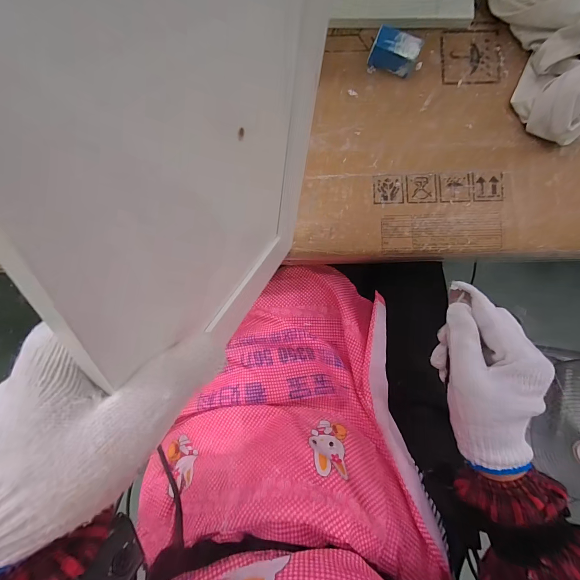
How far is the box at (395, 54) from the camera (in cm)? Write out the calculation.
Endpoints: (372, 44), (416, 61)
Physical size: about 5.0 cm
Apparent size = sqrt((416 - 372)^2 + (61 - 44)^2) = 47 px
Focal length: about 300 px
Distance from the camera = focal length * physical size / apparent size = 300 * 5.0 / 47 = 31.9 cm
